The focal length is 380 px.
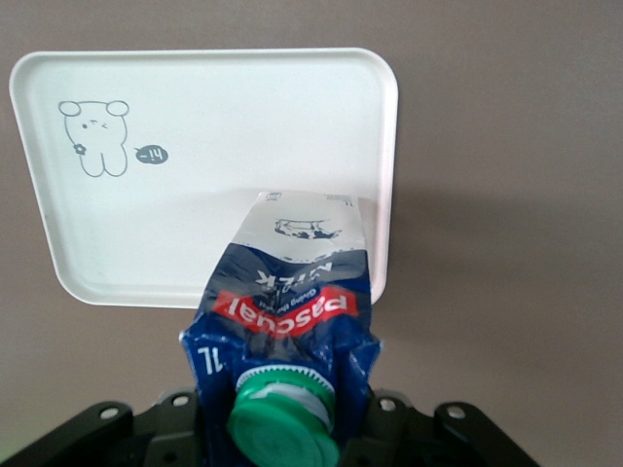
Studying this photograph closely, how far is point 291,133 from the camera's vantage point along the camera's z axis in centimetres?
30.9

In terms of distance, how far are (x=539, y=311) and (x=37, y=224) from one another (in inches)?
18.78

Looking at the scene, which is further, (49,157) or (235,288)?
(49,157)

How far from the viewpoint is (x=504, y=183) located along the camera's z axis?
1.025 ft

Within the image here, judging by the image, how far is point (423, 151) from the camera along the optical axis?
12.11 inches

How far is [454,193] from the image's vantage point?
317mm

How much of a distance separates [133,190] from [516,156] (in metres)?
0.327

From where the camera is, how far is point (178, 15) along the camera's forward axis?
0.285m

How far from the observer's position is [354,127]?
0.997ft

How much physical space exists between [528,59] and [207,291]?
11.39 inches

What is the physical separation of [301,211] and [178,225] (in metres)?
0.154

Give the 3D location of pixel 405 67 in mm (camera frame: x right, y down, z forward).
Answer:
(70, -129, 288)

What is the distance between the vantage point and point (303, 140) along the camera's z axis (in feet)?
1.016

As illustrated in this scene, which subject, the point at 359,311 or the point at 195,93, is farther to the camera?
the point at 195,93

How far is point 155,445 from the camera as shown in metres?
0.092

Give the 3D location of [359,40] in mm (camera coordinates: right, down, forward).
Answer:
(35, -148, 284)

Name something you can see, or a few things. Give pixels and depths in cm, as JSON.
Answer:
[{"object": "milk", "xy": [282, 332], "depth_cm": 13.0}]

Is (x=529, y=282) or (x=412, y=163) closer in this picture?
(x=412, y=163)
